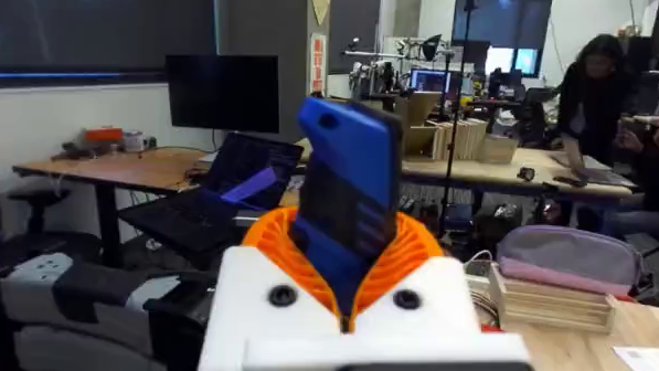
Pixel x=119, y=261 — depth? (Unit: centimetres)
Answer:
About 205.7 centimetres from the camera.
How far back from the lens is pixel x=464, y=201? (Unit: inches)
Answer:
The camera is 119.4 inches from pixel x=464, y=201.
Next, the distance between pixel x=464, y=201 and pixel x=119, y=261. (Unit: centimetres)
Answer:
roughly 230.9 centimetres
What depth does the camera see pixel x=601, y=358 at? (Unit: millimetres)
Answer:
624 millimetres, roughly.
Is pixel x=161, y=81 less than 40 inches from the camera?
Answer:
no
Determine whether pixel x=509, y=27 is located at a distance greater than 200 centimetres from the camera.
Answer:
yes
